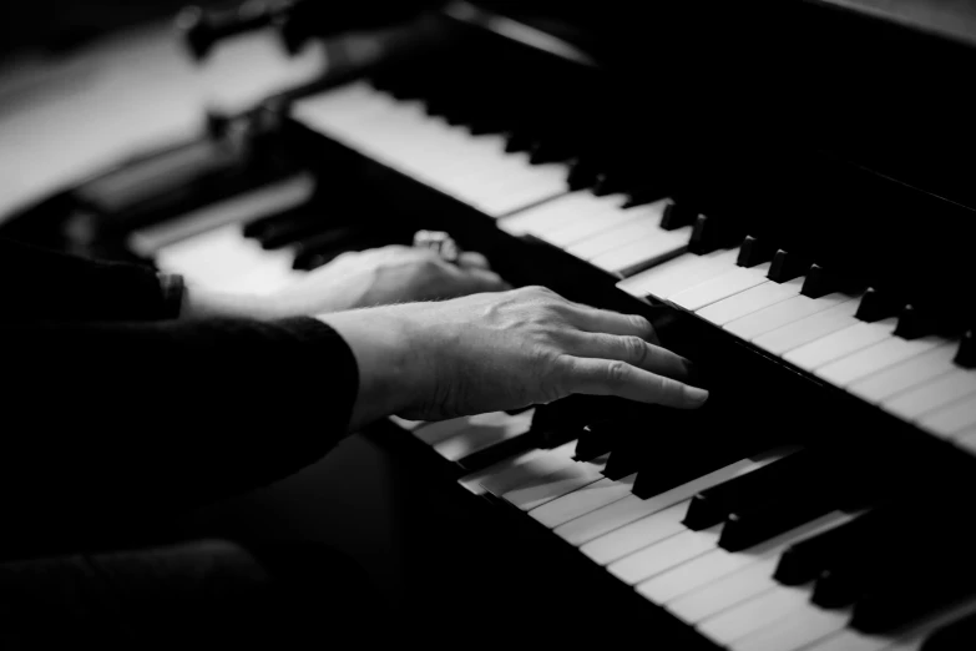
Input: Which sits closer to the camera, the spot at pixel (864,235) or the spot at pixel (306,257), in this frame?
Output: The spot at pixel (864,235), by the look of it.
Input: Note to self: check how much farther the spot at pixel (399,434) is from the camera than the spot at pixel (763,546). Answer in m.
Output: Roughly 0.134 meters farther from the camera.
Input: Depth estimate for the black piano key located at (751,489), please. Answer in m.
Output: The depth is 0.806 meters.
